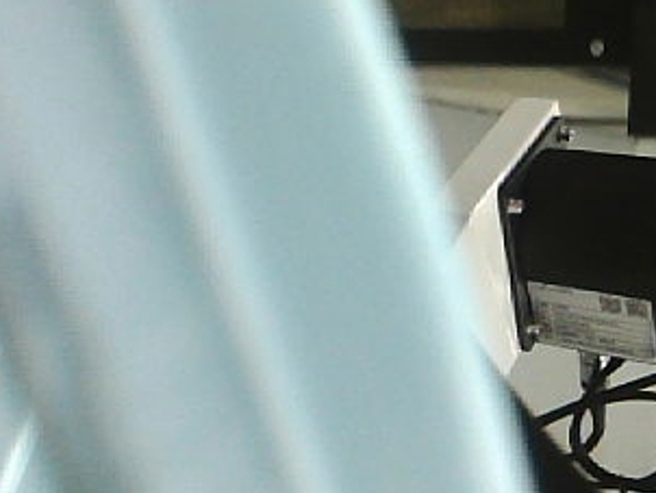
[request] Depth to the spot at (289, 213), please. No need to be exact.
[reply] About 6 cm.
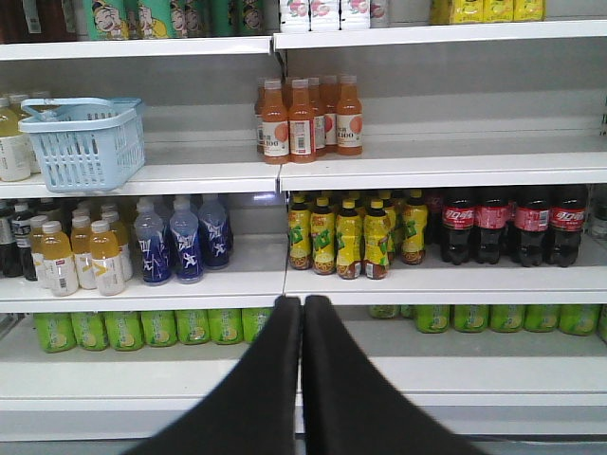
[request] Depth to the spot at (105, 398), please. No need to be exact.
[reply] About 120 cm.
